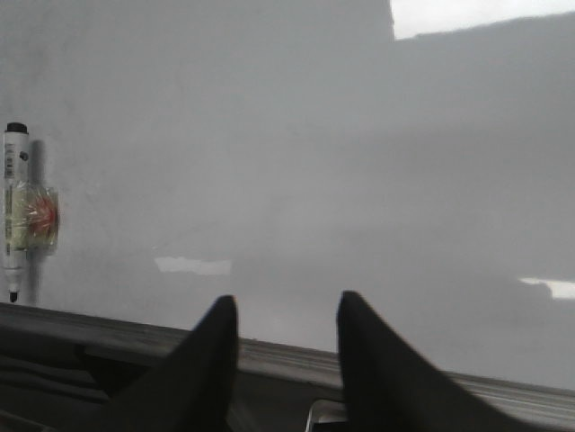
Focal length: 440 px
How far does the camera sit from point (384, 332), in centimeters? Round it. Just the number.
9

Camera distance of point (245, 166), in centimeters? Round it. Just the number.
28

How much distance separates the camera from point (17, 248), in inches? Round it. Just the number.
14

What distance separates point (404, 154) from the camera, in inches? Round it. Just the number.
10

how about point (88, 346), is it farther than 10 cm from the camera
yes

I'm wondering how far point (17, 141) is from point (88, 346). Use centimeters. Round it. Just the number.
17

